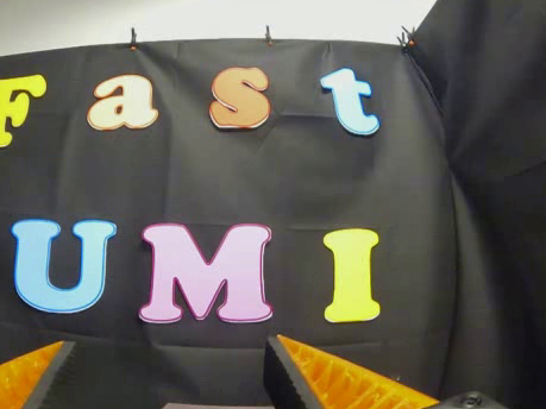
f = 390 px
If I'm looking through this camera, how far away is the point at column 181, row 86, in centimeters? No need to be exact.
~120 centimeters
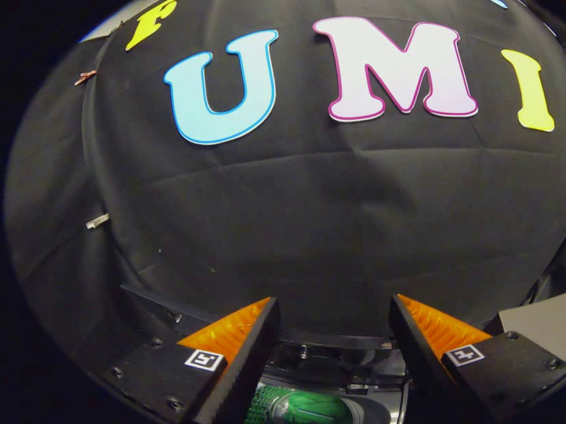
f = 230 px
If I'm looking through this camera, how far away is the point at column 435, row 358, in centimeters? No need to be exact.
~6 centimeters
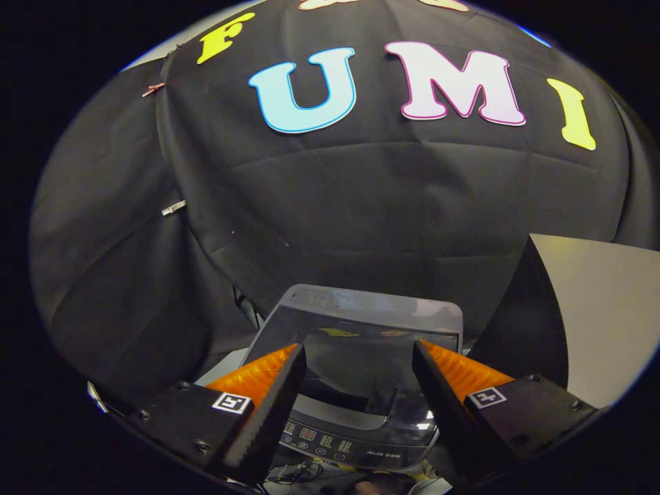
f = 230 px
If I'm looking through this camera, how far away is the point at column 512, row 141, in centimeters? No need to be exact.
~37 centimeters
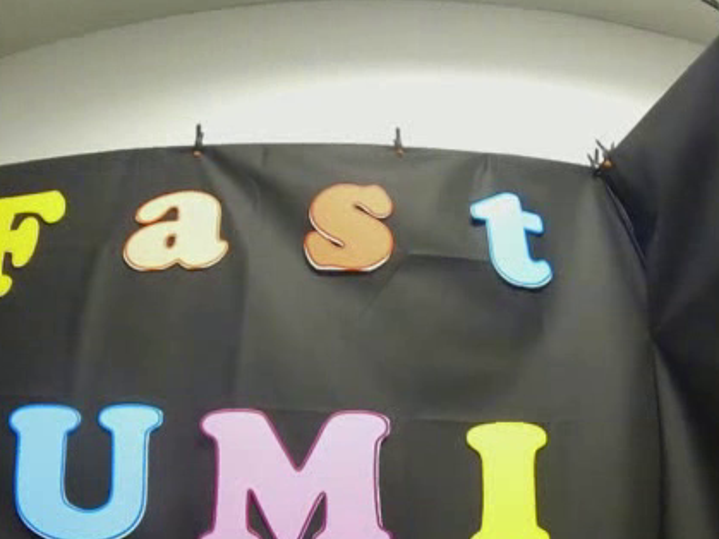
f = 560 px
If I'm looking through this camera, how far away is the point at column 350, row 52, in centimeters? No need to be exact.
~249 centimeters
